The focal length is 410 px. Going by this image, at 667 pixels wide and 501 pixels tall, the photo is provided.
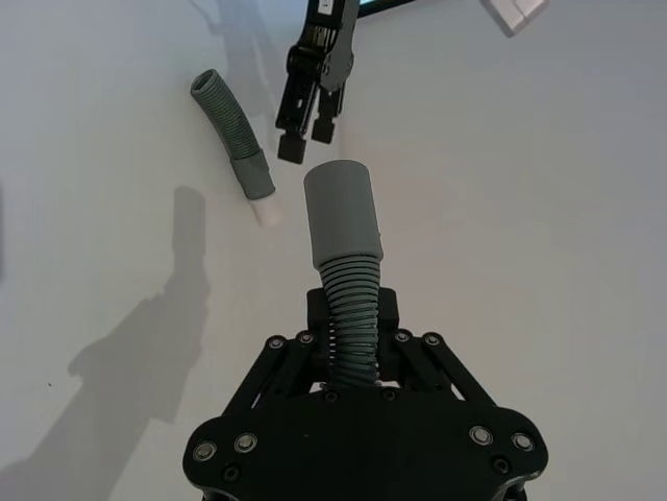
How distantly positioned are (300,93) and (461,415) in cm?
22.4

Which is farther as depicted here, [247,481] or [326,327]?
[326,327]

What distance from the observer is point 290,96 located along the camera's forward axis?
0.269 metres

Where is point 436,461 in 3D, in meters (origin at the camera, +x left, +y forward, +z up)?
(-0.025, 0.100, -0.052)

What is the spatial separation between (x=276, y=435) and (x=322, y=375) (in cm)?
4.9

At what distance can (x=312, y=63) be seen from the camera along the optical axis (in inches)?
10.44

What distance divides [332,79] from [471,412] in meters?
0.247

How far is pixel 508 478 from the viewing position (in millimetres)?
96

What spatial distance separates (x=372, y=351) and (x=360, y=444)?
2.08 inches

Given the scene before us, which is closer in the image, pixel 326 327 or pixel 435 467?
pixel 435 467

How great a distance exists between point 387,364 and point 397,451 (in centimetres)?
5.1

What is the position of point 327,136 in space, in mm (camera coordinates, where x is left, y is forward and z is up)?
(6, 334, 93)

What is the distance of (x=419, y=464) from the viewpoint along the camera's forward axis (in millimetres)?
99

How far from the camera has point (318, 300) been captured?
0.166 m

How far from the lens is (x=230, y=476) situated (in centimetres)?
9.9

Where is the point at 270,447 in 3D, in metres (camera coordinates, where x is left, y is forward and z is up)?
(0.017, 0.105, -0.050)

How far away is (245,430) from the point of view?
0.110m

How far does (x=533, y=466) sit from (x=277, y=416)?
0.217 feet

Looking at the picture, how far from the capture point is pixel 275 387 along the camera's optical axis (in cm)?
13.8

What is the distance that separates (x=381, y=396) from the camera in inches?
4.73
